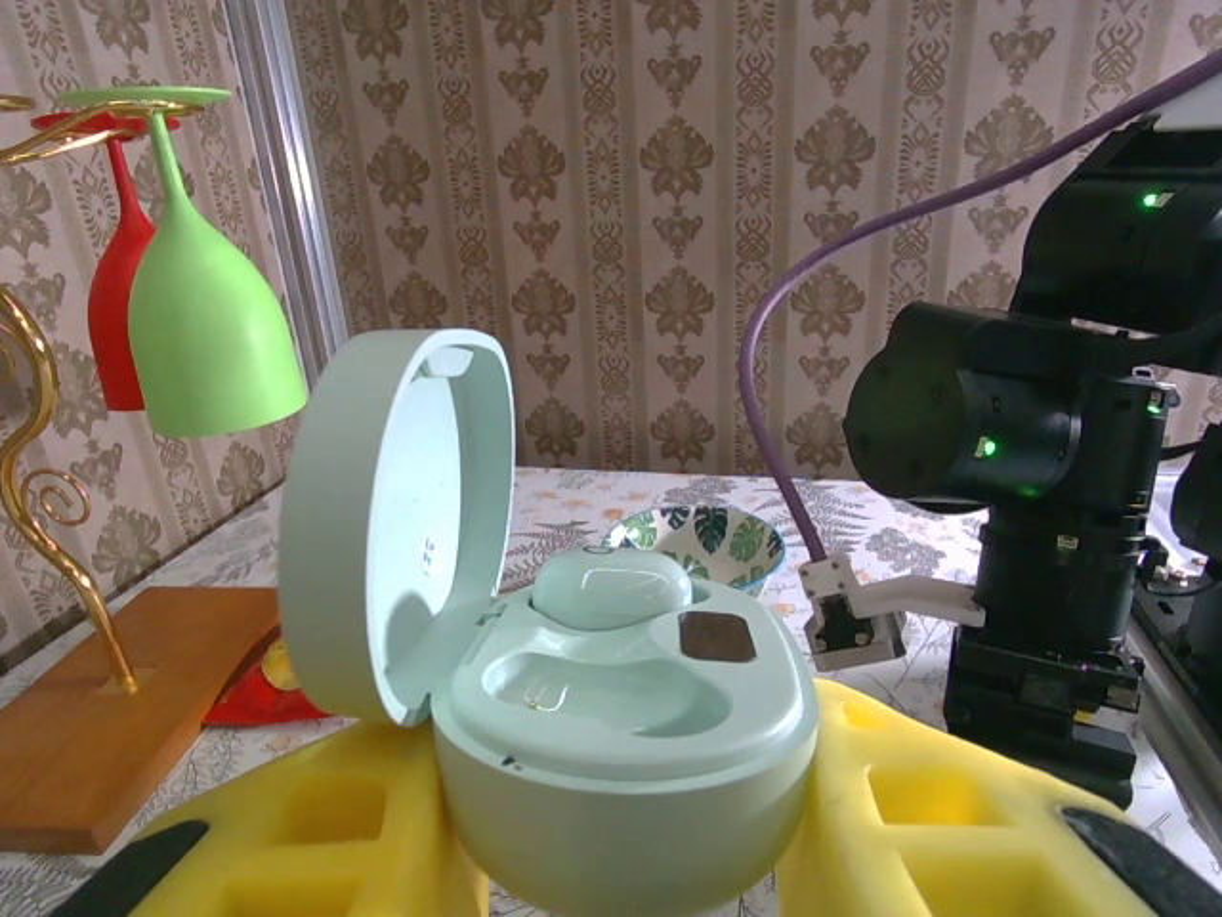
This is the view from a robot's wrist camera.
Sliding the seated earbud at (587, 587) straight sideways in the image until it meets the lid, which direction would it travel: right or left?
left

To reach the seated earbud at (587, 587) starting at the lid, which would be the wrong way to move in the image, right or left?
left

